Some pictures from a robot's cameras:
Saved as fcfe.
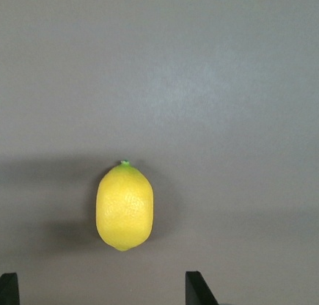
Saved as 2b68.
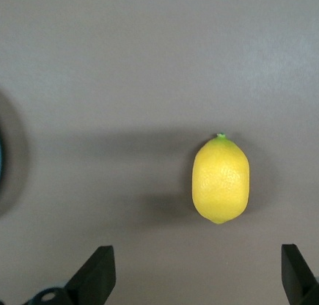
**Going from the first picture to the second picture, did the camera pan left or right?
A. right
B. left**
B

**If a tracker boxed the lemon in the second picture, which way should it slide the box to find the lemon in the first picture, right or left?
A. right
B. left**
B

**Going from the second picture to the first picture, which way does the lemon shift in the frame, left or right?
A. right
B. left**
B

